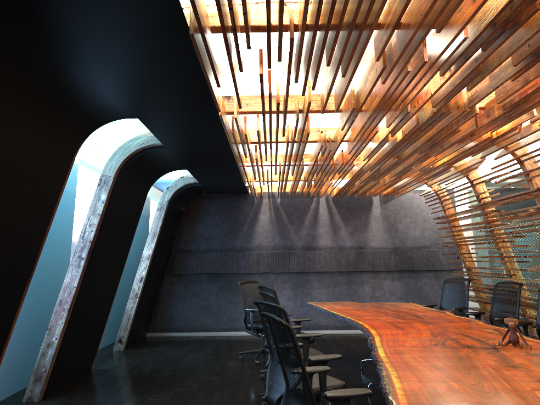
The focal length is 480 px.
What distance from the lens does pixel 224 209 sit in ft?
36.9

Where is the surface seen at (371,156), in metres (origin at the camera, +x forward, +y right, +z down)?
(6.55, 1.39, -0.63)

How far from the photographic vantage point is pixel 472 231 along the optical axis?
11080 millimetres

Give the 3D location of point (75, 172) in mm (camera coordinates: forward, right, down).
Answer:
(7989, -3231, -505)

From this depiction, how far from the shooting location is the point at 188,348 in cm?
945

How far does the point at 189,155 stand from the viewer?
6.85 meters

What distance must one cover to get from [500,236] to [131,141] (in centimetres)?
586

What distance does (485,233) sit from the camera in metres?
10.4

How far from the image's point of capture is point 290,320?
6564 mm

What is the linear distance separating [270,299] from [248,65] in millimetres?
2545

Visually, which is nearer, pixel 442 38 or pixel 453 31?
pixel 453 31

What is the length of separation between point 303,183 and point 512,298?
13.2ft

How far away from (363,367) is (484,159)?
356cm

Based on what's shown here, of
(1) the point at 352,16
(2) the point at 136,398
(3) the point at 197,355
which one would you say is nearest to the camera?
(1) the point at 352,16

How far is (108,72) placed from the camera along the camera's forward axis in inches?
147

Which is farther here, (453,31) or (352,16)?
(453,31)

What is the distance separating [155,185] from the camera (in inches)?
518

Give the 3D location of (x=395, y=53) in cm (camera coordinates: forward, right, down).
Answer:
(328, 89, -104)

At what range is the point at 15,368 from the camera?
6.40 metres

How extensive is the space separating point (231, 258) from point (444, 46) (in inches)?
337

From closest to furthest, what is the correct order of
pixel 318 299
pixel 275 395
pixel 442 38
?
pixel 442 38
pixel 275 395
pixel 318 299

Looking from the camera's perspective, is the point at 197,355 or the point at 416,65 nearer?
the point at 416,65

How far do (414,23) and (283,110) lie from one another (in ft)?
6.77
